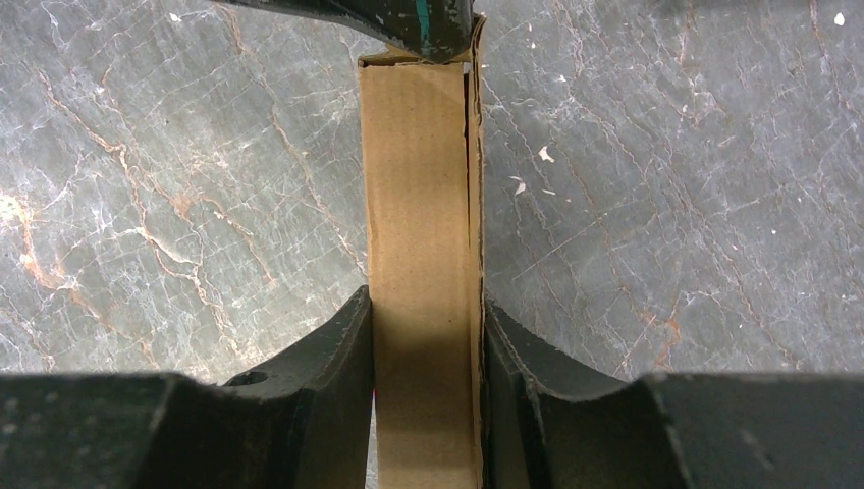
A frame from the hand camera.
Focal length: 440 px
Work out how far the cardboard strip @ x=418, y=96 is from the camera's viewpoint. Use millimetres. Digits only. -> 124
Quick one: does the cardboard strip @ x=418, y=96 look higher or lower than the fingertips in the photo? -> higher
